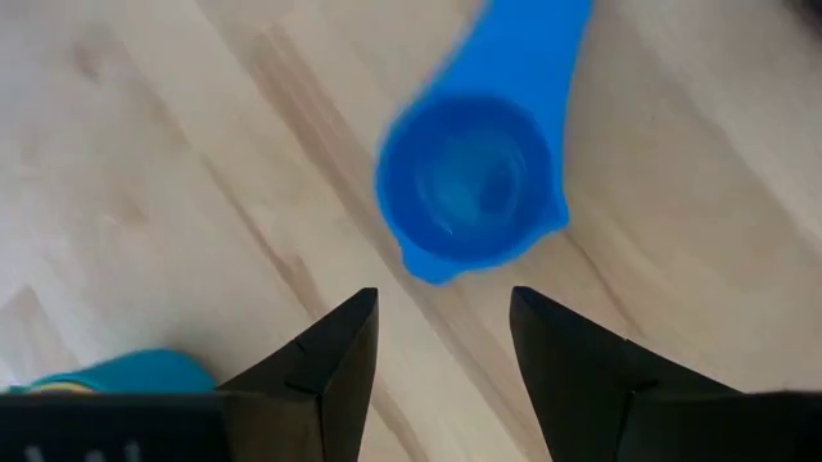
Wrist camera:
In gripper coordinates, how is the blue measuring cup near (469, 167) offset from the fingertips?
Right: 1.3 centimeters, up: 2.2 centimeters and forward: 7.7 centimeters

